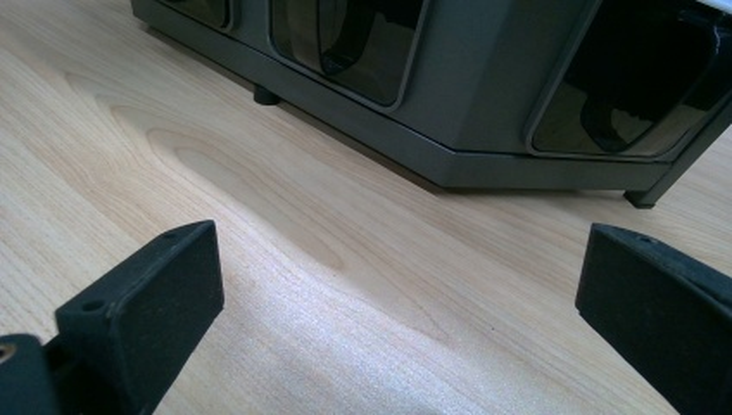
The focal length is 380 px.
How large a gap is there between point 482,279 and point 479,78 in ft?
0.270

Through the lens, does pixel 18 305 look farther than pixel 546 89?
No

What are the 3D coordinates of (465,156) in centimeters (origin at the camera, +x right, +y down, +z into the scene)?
(4.7, -2.4, 17.4)

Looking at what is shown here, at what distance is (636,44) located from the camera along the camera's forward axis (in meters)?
0.141

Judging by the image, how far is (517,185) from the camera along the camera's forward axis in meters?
0.194

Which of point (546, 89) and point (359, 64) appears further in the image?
point (359, 64)

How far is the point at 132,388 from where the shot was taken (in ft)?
0.197

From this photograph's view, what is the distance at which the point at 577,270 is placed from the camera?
172 mm

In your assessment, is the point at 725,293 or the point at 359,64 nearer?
the point at 725,293

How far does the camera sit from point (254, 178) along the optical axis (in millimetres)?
177

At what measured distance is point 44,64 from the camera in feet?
0.702

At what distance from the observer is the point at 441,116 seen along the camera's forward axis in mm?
167

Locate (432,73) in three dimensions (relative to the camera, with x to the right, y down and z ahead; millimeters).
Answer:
(29, -57, 159)

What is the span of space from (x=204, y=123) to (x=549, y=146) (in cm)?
17.6

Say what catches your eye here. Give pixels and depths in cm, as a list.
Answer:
- bare wooden table (285, 234): 15.7 cm

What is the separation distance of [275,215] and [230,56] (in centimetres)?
12.4

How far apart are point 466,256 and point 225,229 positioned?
104mm

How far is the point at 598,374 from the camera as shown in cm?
13.5
